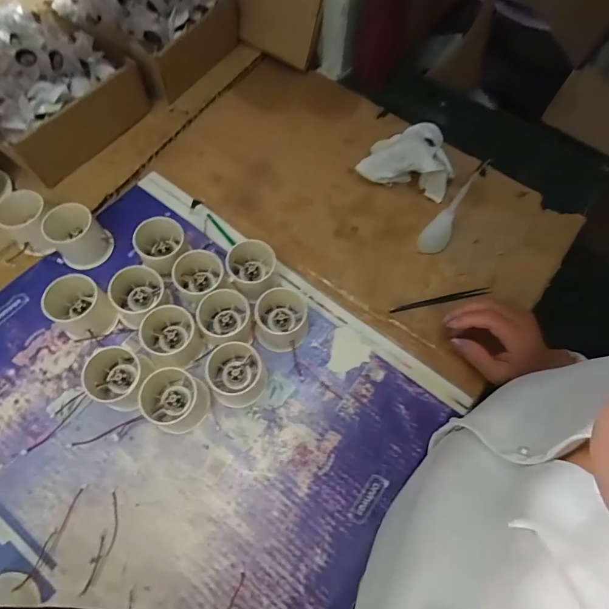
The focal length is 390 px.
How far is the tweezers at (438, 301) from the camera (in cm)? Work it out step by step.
Edges: (388, 311), (490, 289)
True span parallel to the image plane ~ 11.9 cm
Apparent span = sqrt((490 - 388)**2 + (311 - 289)**2) = 104 px
Depth = focal length * true span / apparent span = 390 * 11.9 / 104 = 44.6 cm
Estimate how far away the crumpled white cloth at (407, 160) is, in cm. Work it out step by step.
Edges: (370, 148), (453, 176)
True span parallel to the image plane ~ 11.4 cm
Apparent span = sqrt((453 - 370)**2 + (176 - 148)**2) = 88 px
Depth = focal length * true span / apparent span = 390 * 11.4 / 88 = 50.5 cm
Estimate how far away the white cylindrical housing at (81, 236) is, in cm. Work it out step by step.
Edges: (52, 208), (102, 264)
True span parallel to the image plane ~ 8.2 cm
Apparent span = sqrt((102 - 52)**2 + (264 - 208)**2) = 75 px
Depth = focal length * true span / apparent span = 390 * 8.2 / 75 = 42.6 cm
